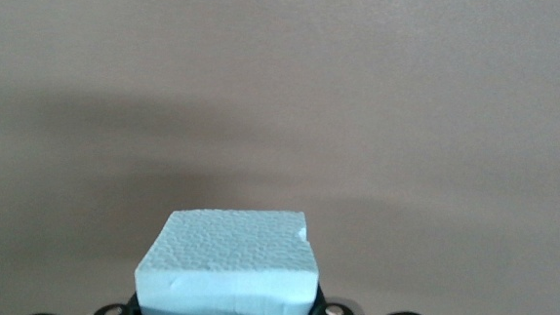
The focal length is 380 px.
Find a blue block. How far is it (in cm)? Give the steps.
Location: (226, 278)
Edges: (138, 296), (315, 296)
Apparent size = 315 − 138 = 177 px
True size ≈ 5.4 cm
Depth = focal length × true size / apparent size = 380 × 5.4 / 177 = 11.6 cm
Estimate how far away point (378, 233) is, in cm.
29.3
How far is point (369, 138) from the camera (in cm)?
27.2
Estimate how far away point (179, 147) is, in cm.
27.1
